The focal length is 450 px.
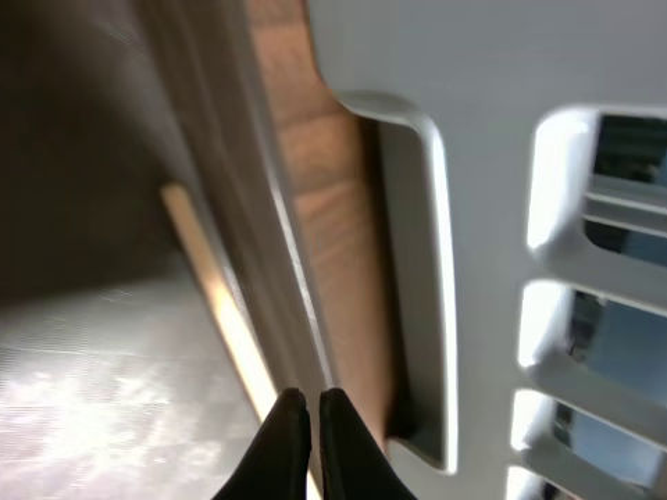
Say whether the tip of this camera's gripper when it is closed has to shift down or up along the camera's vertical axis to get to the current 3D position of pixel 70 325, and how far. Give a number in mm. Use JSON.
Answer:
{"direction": "up", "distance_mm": 18}

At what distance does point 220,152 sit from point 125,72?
0.95 inches

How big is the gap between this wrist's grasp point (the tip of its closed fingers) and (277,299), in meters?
0.04

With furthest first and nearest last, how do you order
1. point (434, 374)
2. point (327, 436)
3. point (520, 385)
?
point (434, 374) > point (520, 385) > point (327, 436)

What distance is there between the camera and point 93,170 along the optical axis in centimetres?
8.6

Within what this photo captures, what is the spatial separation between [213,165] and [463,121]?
5.6cm

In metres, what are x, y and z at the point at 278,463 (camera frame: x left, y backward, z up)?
(0.008, -0.062, -0.030)

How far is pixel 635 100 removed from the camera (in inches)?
2.98

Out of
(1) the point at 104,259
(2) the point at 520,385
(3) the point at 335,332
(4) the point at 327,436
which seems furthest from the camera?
(3) the point at 335,332

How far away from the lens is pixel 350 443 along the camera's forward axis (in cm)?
6.8

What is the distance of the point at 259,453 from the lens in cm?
6.5

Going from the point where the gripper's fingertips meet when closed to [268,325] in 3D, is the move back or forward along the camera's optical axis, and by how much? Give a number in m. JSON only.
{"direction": "forward", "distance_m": 0.031}

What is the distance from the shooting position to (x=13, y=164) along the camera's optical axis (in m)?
0.08

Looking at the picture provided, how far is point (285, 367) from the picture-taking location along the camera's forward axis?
5.30 inches

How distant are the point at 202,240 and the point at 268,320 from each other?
31 millimetres

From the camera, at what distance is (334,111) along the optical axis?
0.13 meters

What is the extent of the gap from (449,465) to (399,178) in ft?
0.39

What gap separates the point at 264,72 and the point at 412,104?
3.6cm

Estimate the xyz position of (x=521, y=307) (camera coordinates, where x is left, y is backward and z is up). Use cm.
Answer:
(-4.7, -11.5, -1.5)

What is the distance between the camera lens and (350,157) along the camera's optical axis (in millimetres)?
138

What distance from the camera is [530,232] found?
0.10 metres

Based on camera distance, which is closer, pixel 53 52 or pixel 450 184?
pixel 53 52

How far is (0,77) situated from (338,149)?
0.274 feet

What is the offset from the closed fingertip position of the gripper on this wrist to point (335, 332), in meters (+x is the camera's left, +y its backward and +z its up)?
(-0.006, -0.063, 0.005)

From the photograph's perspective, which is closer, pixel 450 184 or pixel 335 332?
pixel 450 184

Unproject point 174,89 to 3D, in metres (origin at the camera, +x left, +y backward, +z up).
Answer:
(0.033, -0.092, 0.033)

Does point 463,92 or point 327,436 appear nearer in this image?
point 327,436
